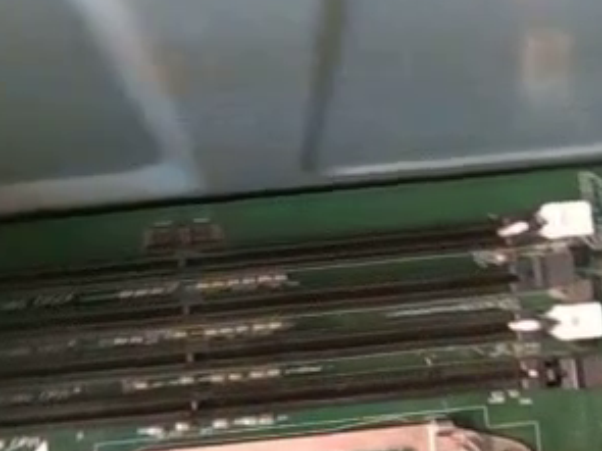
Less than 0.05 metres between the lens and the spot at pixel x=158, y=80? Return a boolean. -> False
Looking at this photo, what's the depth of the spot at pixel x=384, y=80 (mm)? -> 117 millimetres
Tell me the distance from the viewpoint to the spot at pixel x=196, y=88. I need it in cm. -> 11.0 centimetres
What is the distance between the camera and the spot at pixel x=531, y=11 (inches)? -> 3.8 inches
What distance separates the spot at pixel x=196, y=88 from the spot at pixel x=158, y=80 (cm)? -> 0.6 centimetres
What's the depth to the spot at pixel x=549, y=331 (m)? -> 0.166 metres
